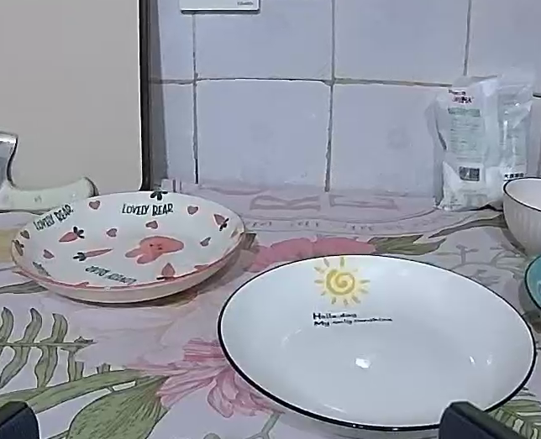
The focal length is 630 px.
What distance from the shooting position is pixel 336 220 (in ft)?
2.102

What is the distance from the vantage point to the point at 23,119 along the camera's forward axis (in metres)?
0.656

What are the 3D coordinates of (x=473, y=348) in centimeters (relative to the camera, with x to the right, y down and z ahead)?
(13.8, 8.6, 40.4)

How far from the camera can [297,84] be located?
0.687m

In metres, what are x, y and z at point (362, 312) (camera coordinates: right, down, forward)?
(0.068, 0.068, 0.454)

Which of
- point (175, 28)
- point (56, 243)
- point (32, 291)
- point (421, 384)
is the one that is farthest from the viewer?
point (175, 28)

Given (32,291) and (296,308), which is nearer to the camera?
(296,308)

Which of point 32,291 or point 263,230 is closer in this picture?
point 32,291

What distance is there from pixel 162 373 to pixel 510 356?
225 millimetres

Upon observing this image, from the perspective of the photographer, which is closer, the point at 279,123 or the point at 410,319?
the point at 410,319

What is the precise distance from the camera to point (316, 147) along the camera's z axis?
0.712 m

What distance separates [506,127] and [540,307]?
0.306 meters

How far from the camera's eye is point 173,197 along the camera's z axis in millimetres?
608

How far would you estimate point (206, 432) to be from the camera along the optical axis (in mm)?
342

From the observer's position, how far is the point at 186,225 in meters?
0.586

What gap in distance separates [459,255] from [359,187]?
188 millimetres

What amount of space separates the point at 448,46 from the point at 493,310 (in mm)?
358

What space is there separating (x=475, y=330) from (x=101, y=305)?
280mm

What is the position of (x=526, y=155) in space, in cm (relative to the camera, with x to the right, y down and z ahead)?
(28.8, -7.5, 66.5)

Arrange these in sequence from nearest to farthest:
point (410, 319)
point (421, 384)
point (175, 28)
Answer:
point (421, 384)
point (410, 319)
point (175, 28)

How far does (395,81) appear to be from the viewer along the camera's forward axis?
68.1 cm

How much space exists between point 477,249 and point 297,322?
0.233m

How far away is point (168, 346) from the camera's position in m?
0.424
